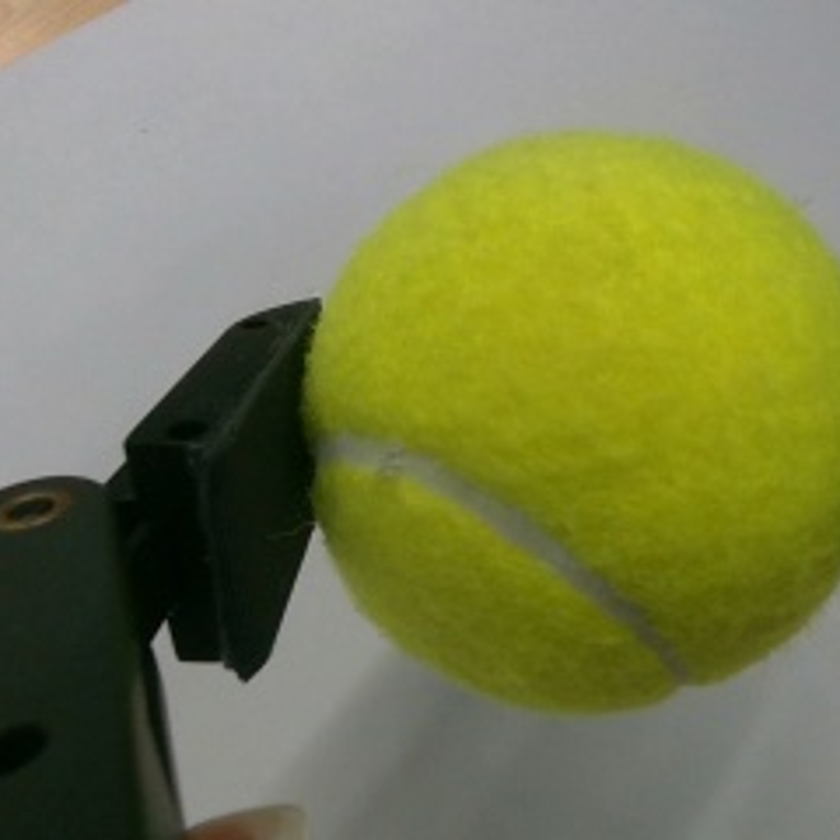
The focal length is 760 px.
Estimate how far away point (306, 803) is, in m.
0.147
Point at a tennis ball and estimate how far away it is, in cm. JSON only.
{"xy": [596, 383], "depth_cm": 7.2}
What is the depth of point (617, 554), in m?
0.074
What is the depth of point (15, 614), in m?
0.061
